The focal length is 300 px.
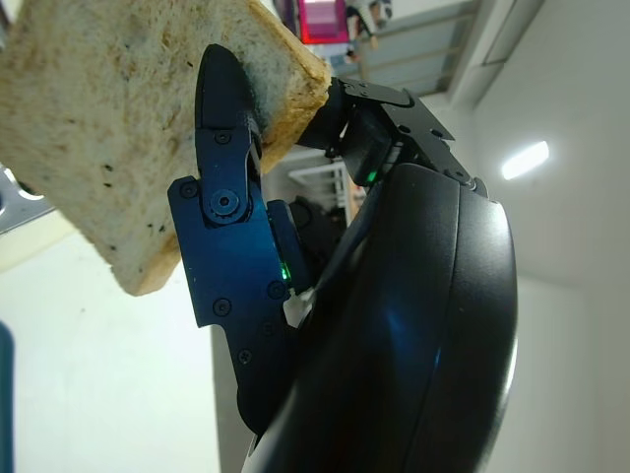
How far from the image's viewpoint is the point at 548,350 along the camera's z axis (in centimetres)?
302.9

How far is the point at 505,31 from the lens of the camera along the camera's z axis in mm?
3450

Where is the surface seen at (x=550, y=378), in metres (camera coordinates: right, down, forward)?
(2.470, 1.472, 2.948)

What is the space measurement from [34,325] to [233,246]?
1.174 ft

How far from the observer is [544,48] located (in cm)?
316.6

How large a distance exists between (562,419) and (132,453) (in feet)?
13.031

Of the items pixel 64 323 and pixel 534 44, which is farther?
pixel 534 44

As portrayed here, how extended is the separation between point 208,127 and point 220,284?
41mm

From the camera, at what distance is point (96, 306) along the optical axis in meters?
0.369

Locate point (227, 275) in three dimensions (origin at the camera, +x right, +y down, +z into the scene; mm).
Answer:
(-19, 10, 72)

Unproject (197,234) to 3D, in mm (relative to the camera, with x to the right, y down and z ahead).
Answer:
(-27, 0, 73)

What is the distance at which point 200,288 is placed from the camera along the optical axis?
71 millimetres

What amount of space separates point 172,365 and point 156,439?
103mm

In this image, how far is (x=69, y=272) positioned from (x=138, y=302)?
10.9 cm

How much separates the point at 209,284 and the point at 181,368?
517mm

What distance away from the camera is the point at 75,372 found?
33.4 cm

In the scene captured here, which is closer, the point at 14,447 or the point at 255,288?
the point at 255,288

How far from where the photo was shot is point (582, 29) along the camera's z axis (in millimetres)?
2646

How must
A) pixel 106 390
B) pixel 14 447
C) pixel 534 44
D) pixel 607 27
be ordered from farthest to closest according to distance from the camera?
pixel 534 44 > pixel 607 27 > pixel 106 390 > pixel 14 447

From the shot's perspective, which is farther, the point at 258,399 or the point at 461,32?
the point at 461,32

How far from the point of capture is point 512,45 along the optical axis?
3676 millimetres

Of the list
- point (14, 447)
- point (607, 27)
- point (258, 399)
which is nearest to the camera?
point (258, 399)

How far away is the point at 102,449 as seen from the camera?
1.162 feet
